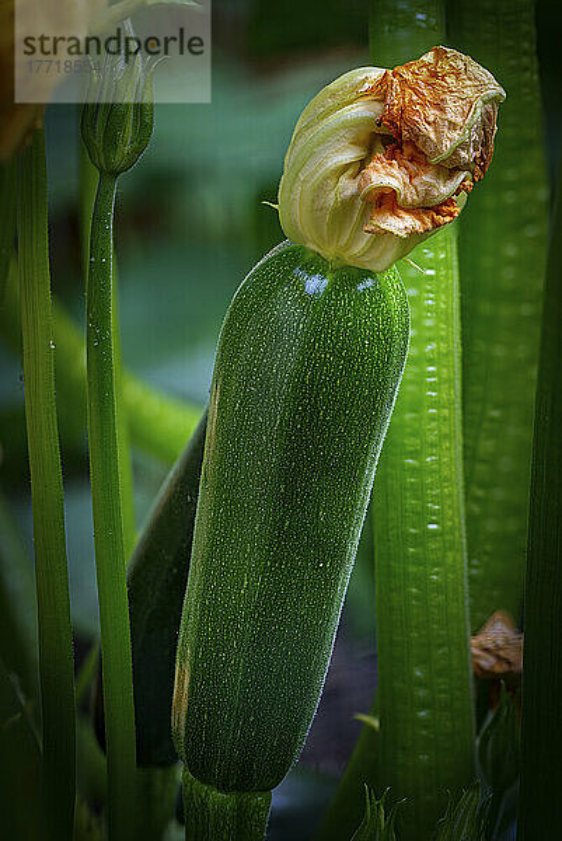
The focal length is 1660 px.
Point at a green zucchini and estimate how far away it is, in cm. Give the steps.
Pixel: (282, 508)
Edges: (223, 836), (328, 264)
Size in pixels = √((328 - 223)² + (836 - 264)²) = 582 px
Physical size ≈ 17.0 cm
Depth = focal length · physical size / size in pixels = 1660 · 17.0 / 582 = 48.5 cm
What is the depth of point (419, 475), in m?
0.526
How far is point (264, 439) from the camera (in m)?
0.477
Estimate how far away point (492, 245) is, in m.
0.557
